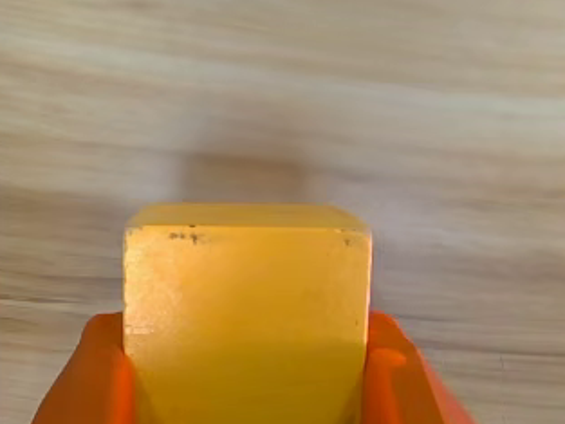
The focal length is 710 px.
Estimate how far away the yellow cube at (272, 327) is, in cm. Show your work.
Real size: about 4.0 cm
Opposite edges: (125, 327), (367, 327)
Apparent size = 367 - 125 = 242 px
Distance = focal length * real size / apparent size = 710 * 4.0 / 242 = 11.7 cm
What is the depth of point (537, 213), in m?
0.177
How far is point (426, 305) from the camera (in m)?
0.185
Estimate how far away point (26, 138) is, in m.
0.181
